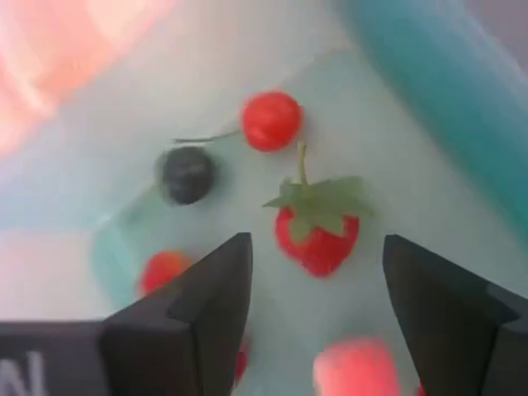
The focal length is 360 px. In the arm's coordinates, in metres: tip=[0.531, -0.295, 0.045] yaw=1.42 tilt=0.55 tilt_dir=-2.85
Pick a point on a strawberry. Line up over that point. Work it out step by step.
Strawberry: pixel (321, 207)
Spot straight below the gripper: (336, 255)
Offset right in the picture ≈ -0.005 m
Offset up in the picture ≈ 0.018 m
Picture right, in the arm's axes = (cos(yaw), sin(yaw)) = (cos(1.42), sin(1.42)) = (0.150, 0.989)
Picture up, in the arm's axes = (-sin(yaw), cos(yaw)) = (-0.989, 0.150)
Move = offset right × picture right + offset up × picture up = -0.005 × (0.150, 0.989) + 0.018 × (-0.989, 0.150) = (-0.019, -0.002) m
Target = tip + move = (0.531, -0.295) + (-0.019, -0.002) = (0.512, -0.297) m
Distance to move = √((-0.019)² + (-0.002)²) = 0.019 m
Lined up to begin with (within 0.02 m)? 0.019 < 0.02, so yes
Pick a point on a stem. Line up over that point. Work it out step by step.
Stem: pixel (301, 143)
Spot straight below the gripper: (336, 255)
Offset right in the picture ≈ -0.016 m
Offset up in the picture ≈ 0.050 m
Picture right, in the arm's axes = (cos(yaw), sin(yaw)) = (cos(1.42), sin(1.42)) = (0.150, 0.989)
Picture up, in the arm's axes = (-sin(yaw), cos(yaw)) = (-0.989, 0.150)
Move = offset right × picture right + offset up × picture up = -0.016 × (0.150, 0.989) + 0.050 × (-0.989, 0.150) = (-0.052, -0.008) m
Target = tip + move = (0.531, -0.295) + (-0.052, -0.008) = (0.479, -0.303) m
Distance to move = √((-0.052)² + (-0.008)²) = 0.053 m
Lined up to begin with (within 0.02 m)? 0.053 ≥ 0.02, so no
